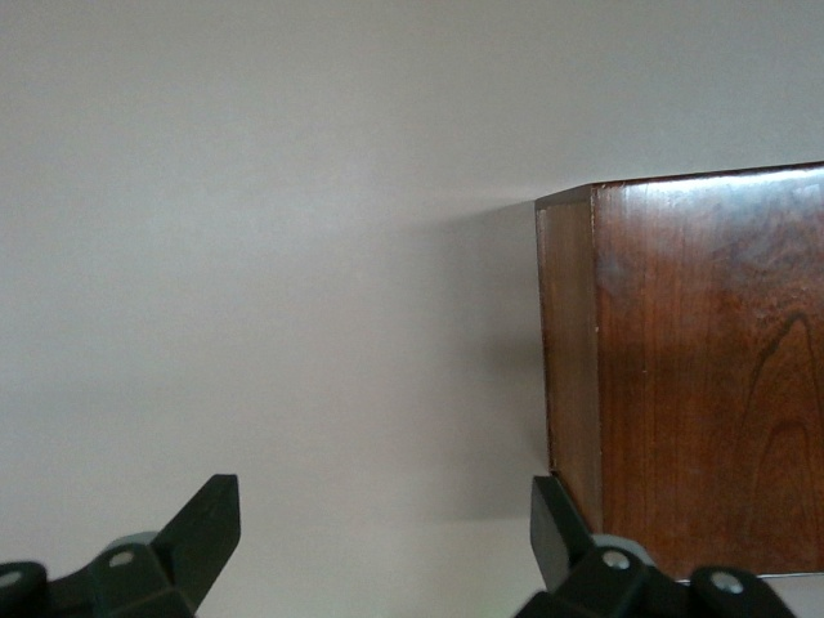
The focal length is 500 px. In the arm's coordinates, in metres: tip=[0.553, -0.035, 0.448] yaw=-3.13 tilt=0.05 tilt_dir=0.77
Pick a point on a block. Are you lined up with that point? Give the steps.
Block: at (683, 282)
Spot straight below the gripper: (422, 319)
Gap right in the picture: about 0.211 m
Gap up in the picture: about 0.055 m
Picture right, in the arm's axes = (cos(yaw), sin(yaw)) = (cos(-3.13), sin(-3.13)) = (-1.000, -0.012)
Picture up, in the arm's axes = (-sin(yaw), cos(yaw)) = (0.012, -1.000)
Move = gap right * picture right + gap up * picture up = 0.211 * (-1.000, -0.012) + 0.055 * (0.012, -1.000) = (-0.210, -0.058) m
New position = tip + move = (0.553, -0.035) + (-0.210, -0.058) = (0.343, -0.093) m
Distance to move = sqrt((-0.210)^2 + (-0.058)^2) = 0.218 m
Lined up (within 0.02 m)? 0.218 >= 0.02, so no
